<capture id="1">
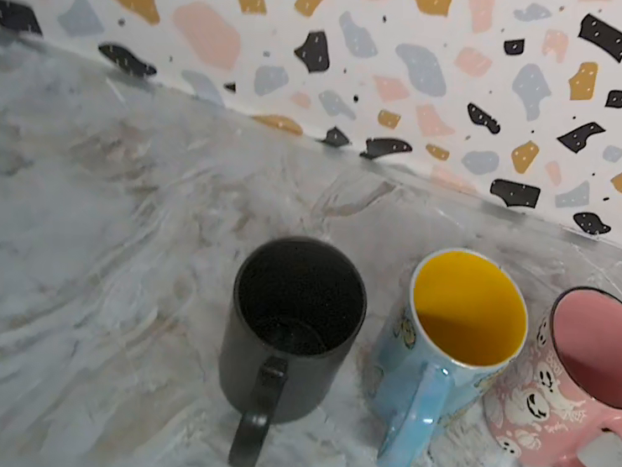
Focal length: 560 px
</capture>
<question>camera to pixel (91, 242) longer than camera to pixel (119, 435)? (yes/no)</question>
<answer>yes</answer>
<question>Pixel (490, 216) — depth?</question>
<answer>approx. 56.9 centimeters</answer>
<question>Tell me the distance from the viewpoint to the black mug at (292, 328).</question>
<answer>approx. 45.1 centimeters</answer>
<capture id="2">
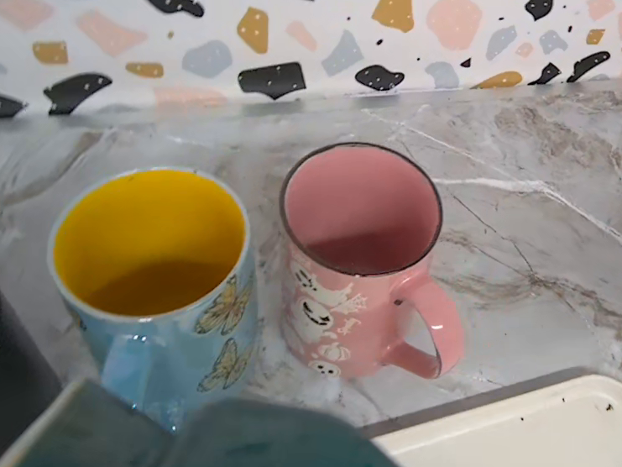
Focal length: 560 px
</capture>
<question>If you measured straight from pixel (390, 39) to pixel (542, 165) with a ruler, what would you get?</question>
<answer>approx. 18.1 centimeters</answer>
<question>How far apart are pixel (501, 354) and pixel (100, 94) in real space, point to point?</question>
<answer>approx. 37.8 centimeters</answer>
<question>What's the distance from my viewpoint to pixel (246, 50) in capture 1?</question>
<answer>approx. 55.2 centimeters</answer>
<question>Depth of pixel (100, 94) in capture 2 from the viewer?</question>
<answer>approx. 52.6 centimeters</answer>
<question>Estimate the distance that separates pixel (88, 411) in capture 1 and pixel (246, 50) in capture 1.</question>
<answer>approx. 30.6 centimeters</answer>
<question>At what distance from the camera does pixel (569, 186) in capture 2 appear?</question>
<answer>approx. 47.8 centimeters</answer>
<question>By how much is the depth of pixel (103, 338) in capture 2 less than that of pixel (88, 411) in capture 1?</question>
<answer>12.2 centimeters</answer>
